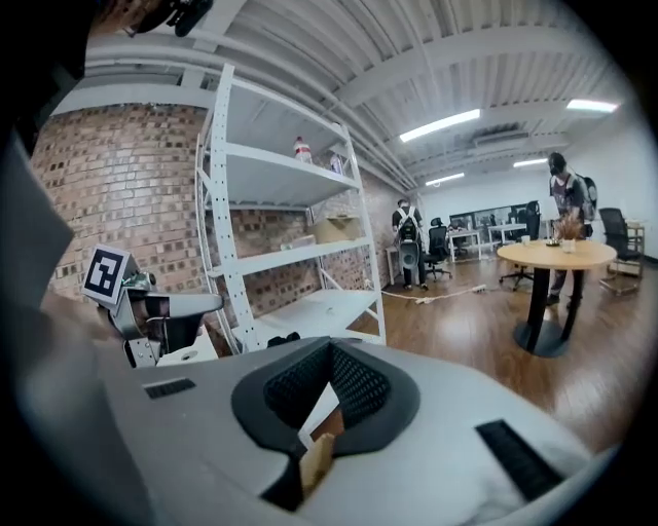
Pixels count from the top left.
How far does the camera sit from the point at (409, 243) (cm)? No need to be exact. I'd say 230 cm.
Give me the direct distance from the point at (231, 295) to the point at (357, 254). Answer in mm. My estimate is 1851 mm.
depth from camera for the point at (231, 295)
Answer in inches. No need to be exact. That's 16 in.
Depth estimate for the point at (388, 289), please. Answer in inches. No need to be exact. I'd say 107 in.
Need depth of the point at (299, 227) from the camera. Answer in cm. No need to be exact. Looks like 142 cm.
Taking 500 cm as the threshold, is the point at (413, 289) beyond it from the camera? No.
